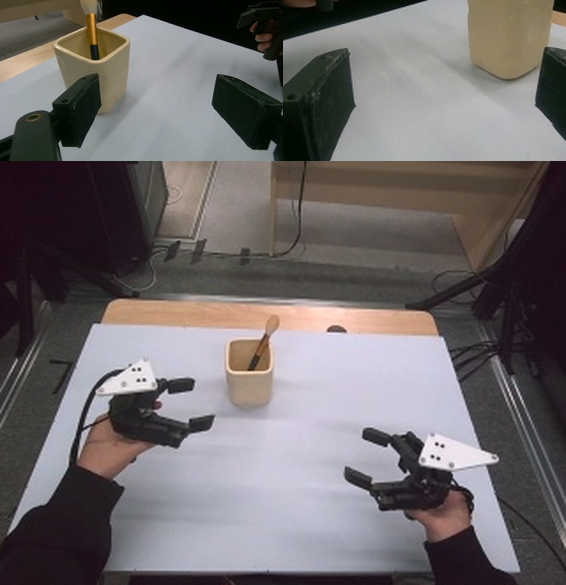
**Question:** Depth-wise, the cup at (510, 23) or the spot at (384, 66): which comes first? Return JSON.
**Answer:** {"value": "cup at (510, 23)"}

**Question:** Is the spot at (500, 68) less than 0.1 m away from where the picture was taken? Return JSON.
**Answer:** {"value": false}

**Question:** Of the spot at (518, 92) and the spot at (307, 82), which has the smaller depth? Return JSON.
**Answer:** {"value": "spot at (307, 82)"}

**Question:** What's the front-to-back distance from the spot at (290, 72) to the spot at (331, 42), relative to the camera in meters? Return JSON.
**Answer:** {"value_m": 0.081}

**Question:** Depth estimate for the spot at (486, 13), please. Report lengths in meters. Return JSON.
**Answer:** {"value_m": 0.301}

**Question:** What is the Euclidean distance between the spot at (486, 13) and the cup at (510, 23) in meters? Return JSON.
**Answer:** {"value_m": 0.032}

